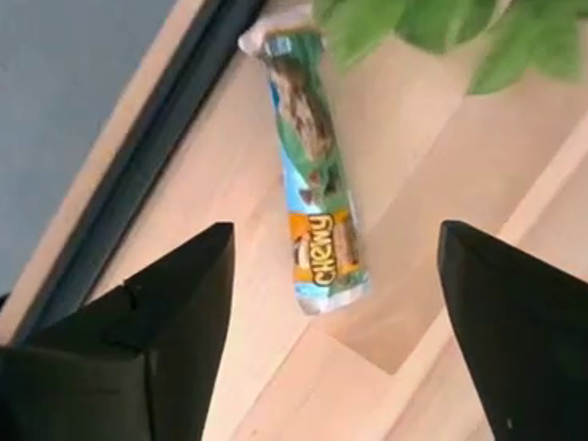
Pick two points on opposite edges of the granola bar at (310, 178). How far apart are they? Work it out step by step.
True size ≈ 13.2 cm
Edges: (273, 15), (339, 307)
Size in the image = √((339 - 273)² + (307 - 15)²) = 299 px
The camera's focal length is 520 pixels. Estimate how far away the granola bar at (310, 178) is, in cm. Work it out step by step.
Depth = focal length × true size / size in the image = 520 × 13.2 / 299 = 23.0 cm
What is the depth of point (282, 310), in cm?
24.6
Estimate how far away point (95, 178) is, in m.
0.244
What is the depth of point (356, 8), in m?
0.118
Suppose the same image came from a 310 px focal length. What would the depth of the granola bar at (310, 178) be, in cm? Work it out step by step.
Depth = focal length × true size / size in the image = 310 × 13.2 / 299 = 13.7 cm
